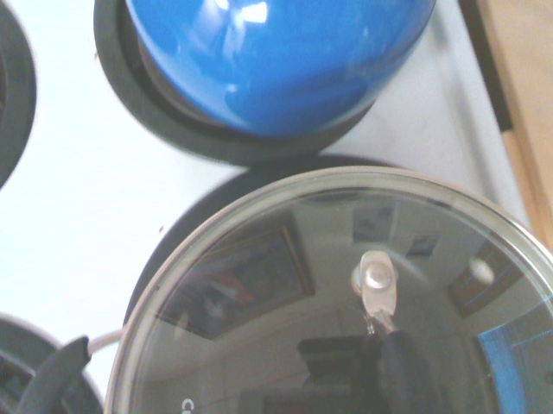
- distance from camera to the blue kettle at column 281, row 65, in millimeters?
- The blue kettle at column 281, row 65 sits about 227 mm away.
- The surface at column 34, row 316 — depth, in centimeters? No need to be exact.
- It's roughly 30 cm from the lens.
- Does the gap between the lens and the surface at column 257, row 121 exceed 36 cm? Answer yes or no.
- no
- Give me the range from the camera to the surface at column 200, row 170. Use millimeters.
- Roughly 319 mm from the viewpoint.
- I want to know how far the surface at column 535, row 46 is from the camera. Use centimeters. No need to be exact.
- The camera is 34 cm from the surface at column 535, row 46.
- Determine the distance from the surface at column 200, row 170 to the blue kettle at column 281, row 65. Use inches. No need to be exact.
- Roughly 4 in in a straight line.
